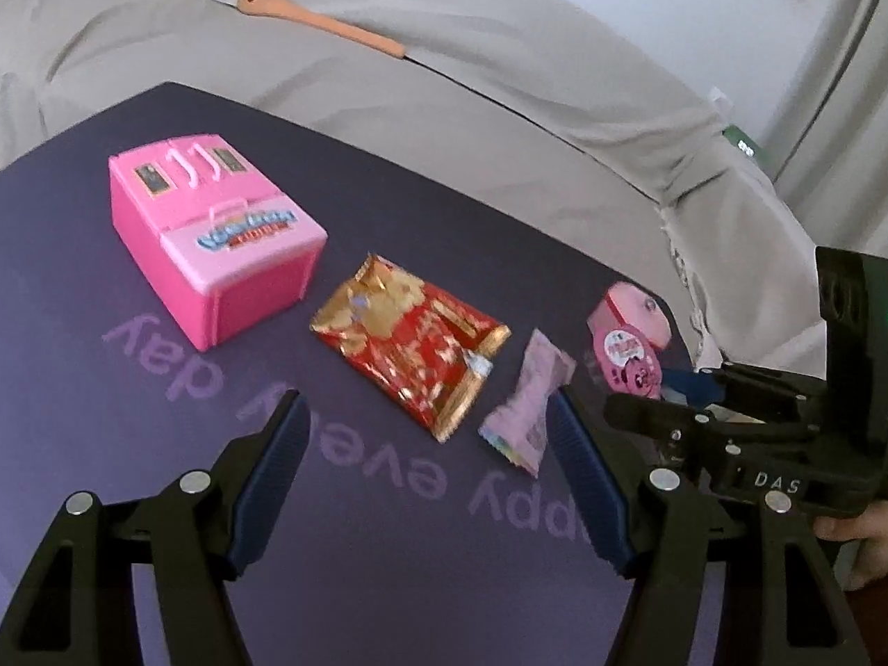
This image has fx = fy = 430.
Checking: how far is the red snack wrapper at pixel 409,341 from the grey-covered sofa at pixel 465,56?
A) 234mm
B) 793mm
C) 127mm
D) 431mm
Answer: B
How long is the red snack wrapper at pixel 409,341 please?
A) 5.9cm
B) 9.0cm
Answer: B
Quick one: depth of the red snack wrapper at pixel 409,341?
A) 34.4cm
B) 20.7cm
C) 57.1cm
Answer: B
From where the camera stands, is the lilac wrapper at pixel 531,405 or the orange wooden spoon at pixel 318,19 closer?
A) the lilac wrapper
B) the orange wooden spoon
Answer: A
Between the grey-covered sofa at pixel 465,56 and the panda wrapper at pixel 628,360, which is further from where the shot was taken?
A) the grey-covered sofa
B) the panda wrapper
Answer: A
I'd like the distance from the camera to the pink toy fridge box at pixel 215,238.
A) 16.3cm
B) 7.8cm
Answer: A
